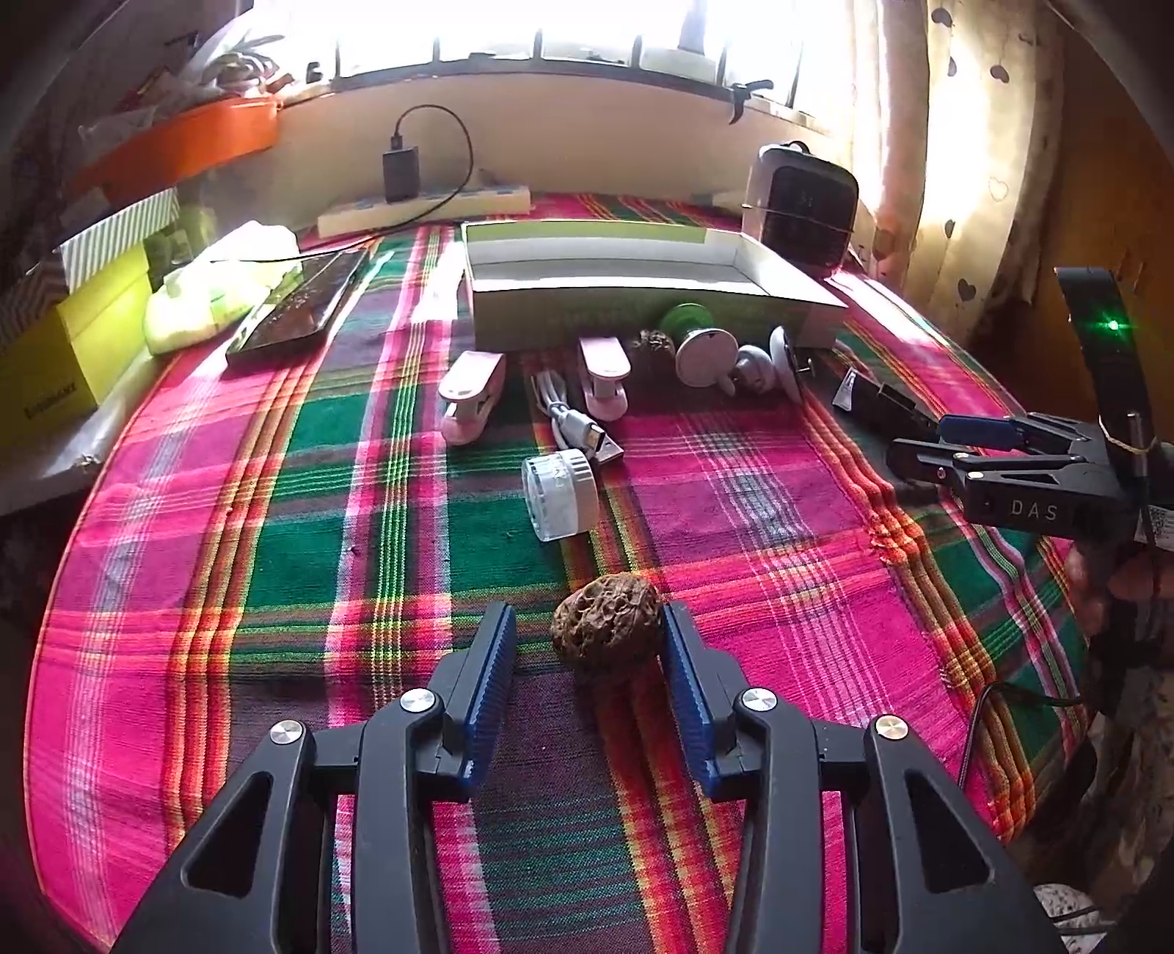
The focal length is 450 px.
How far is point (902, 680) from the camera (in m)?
0.120
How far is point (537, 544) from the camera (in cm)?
14.9
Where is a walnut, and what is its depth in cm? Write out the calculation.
Position in the image: (607, 618)
Edges: (556, 651), (660, 599)
Span in pixels = sqrt((660 - 556)^2 + (651 - 599)^2) = 116 px
True span ≈ 3.1 cm
Distance from the camera = focal length * true span / span in pixels = 450 * 3.1 / 116 = 12.0 cm
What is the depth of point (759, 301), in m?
0.233
